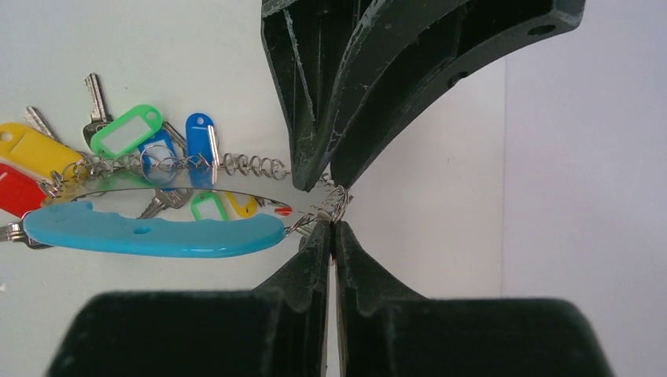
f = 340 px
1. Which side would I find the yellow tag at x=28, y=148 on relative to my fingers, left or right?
Going by the photo, left.
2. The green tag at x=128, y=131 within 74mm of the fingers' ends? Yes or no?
No
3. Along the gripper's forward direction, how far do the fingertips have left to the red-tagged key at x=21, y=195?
42mm more.
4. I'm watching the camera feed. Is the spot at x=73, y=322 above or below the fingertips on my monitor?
The spot at x=73, y=322 appears below the fingertips in the camera image.
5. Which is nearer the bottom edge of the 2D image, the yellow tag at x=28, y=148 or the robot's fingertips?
The robot's fingertips are closer to the bottom edge than the yellow tag at x=28, y=148.
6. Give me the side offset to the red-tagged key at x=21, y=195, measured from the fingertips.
Roughly 185mm to the left.
